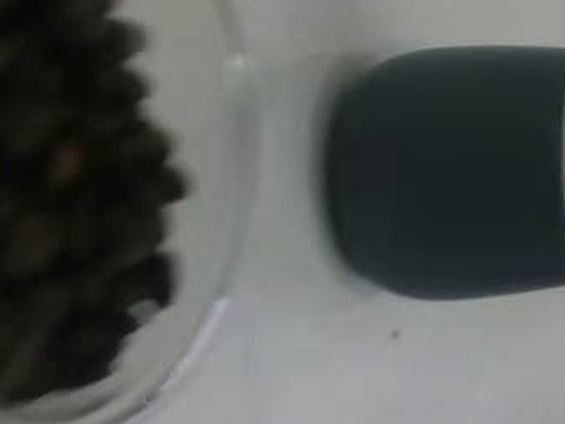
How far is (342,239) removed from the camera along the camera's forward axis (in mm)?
362

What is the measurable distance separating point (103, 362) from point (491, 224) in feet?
0.650

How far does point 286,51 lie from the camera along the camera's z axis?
349 millimetres

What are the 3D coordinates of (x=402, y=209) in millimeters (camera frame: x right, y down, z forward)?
(40, -1, 343)

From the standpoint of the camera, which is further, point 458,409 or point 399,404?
point 458,409

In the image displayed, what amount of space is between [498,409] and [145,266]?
38.6 centimetres

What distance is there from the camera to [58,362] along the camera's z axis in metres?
0.143

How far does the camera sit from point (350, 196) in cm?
35.6

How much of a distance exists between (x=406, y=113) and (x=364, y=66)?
56mm

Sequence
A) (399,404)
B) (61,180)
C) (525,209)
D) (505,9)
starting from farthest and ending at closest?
1. (505,9)
2. (399,404)
3. (525,209)
4. (61,180)

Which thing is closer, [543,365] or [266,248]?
[266,248]

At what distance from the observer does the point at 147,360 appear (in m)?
0.161

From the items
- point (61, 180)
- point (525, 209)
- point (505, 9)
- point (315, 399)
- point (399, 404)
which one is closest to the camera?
point (61, 180)

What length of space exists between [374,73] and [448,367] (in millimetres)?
153

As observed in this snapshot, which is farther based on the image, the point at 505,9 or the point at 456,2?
the point at 505,9

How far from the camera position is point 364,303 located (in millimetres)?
388

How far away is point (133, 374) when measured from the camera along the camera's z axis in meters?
0.158

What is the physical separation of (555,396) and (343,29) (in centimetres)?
31.9

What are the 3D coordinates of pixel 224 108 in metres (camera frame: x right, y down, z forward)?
(-0.010, -0.018, 0.184)

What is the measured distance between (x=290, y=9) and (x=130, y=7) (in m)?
0.185

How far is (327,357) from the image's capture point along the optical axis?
0.363m

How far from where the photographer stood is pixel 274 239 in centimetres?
33.7

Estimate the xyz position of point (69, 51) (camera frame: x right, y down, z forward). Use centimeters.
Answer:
(-3.2, -2.5, 16.3)
